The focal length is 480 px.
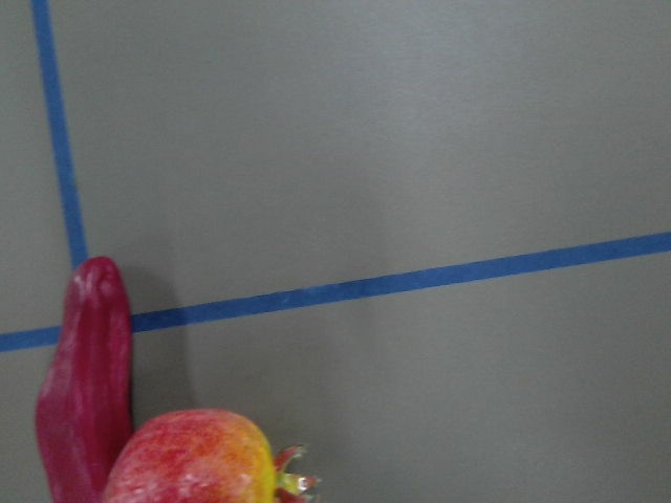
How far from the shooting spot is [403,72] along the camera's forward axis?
269 mm

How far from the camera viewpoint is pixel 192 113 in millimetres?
271

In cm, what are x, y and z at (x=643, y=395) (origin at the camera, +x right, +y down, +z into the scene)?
(16.2, 7.7, 25.3)

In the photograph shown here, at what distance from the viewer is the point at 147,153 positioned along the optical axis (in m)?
0.271

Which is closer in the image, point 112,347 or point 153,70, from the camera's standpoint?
point 112,347

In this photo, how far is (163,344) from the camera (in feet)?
0.868

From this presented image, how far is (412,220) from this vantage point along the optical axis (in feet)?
0.864

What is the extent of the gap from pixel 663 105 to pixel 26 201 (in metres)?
0.356

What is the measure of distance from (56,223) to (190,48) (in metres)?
0.124

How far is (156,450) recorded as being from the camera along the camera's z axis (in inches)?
7.99

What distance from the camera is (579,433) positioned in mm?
254

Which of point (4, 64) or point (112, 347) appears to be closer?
point (112, 347)

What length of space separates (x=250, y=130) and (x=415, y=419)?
7.15 inches

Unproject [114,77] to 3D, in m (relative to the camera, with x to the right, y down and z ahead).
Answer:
(-0.125, -0.098, 0.274)

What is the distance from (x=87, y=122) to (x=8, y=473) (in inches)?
7.84

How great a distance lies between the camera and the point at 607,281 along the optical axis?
257mm

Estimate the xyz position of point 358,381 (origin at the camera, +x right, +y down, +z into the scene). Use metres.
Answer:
(0.012, 0.071, 0.259)

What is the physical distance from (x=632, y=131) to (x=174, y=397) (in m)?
0.288

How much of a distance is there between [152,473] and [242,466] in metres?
0.036

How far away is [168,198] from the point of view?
26.9 cm
